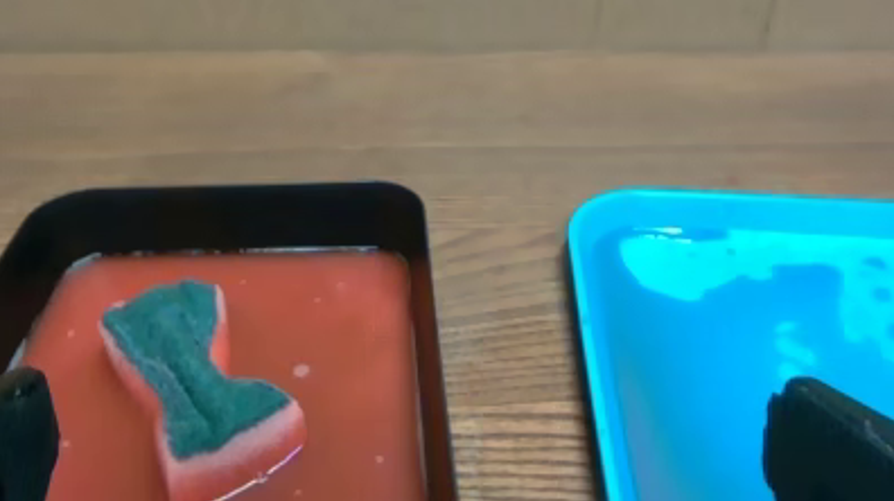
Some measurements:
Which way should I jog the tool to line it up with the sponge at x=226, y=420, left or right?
Left.
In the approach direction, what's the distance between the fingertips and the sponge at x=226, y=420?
118 millimetres.
